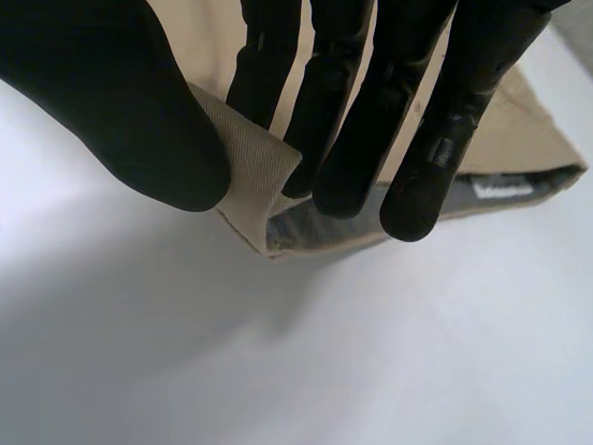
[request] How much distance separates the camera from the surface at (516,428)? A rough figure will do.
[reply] 24 centimeters
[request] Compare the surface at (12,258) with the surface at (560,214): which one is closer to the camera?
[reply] the surface at (12,258)
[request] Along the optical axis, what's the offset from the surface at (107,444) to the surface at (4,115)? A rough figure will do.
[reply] 3 centimeters
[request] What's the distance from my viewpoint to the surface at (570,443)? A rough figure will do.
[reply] 25 centimeters
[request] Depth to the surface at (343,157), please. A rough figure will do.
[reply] 13 centimeters
